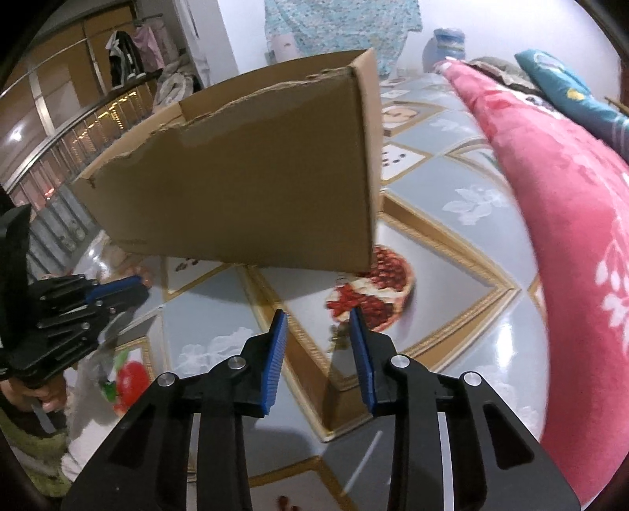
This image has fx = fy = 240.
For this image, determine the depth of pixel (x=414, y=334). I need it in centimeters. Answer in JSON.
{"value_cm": 11.5}

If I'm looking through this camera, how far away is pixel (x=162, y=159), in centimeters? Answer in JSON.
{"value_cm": 10.0}

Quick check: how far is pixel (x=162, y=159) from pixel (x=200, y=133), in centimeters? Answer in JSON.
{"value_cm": 3.5}

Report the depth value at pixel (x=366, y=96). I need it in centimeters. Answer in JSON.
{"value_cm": 6.9}

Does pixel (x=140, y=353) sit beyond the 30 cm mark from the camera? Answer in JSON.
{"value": false}

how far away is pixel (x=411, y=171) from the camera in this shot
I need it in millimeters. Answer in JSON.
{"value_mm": 198}

